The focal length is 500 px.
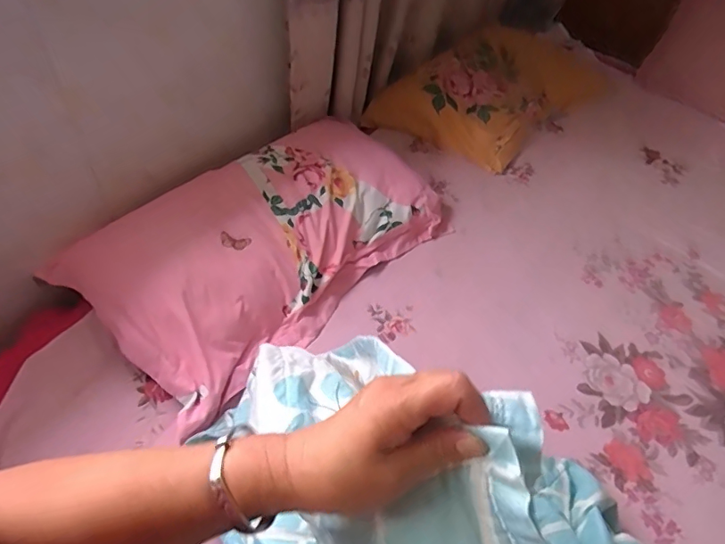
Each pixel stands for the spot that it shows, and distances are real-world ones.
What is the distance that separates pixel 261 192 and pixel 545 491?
678 millimetres

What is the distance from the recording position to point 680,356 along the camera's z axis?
0.91 metres

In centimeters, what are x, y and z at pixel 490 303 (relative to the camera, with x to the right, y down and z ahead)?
(24.4, 6.1, 96.0)

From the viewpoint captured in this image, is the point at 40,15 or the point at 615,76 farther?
the point at 615,76

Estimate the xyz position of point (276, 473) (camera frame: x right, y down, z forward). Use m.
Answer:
(-0.048, 0.112, 0.278)

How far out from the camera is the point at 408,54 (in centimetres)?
128.5

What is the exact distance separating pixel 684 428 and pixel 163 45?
1.11 metres

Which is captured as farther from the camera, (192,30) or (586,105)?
(586,105)

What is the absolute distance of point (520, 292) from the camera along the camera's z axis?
0.98 meters

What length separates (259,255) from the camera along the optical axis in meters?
0.87

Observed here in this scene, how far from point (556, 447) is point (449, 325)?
26.3cm

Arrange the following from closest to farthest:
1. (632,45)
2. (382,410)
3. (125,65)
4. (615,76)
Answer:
(382,410) < (125,65) < (615,76) < (632,45)

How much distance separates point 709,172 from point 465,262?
774 mm

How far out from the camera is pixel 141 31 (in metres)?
0.85

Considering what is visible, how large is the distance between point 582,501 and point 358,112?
95.4 cm

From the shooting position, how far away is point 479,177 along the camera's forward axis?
1.20 metres

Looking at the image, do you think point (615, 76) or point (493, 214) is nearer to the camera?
point (493, 214)

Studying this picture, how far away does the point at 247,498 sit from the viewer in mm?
282

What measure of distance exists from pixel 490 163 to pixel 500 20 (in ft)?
2.29

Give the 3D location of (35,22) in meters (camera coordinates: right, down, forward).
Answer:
(-0.470, -0.358, 0.717)

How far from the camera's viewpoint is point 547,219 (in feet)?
3.72

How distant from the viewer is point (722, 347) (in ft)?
3.04

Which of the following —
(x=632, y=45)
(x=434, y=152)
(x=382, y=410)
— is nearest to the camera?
(x=382, y=410)
